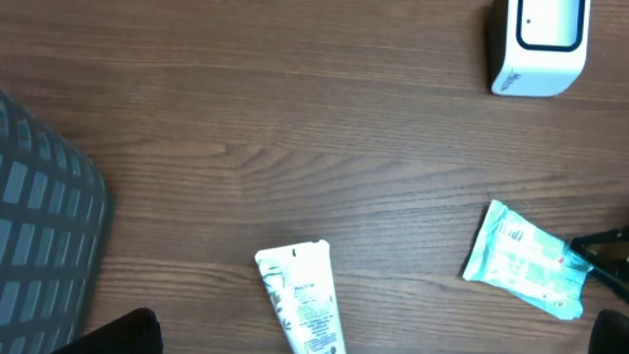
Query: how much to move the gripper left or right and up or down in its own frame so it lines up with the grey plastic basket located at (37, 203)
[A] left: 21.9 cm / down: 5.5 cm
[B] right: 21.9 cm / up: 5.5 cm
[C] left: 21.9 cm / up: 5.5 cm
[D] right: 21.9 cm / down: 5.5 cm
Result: [A] left: 21.9 cm / down: 5.5 cm
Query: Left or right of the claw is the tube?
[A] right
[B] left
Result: [B] left
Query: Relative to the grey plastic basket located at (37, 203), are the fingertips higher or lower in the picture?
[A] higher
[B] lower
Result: [B] lower
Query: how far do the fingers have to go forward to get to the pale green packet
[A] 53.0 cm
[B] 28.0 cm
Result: [B] 28.0 cm
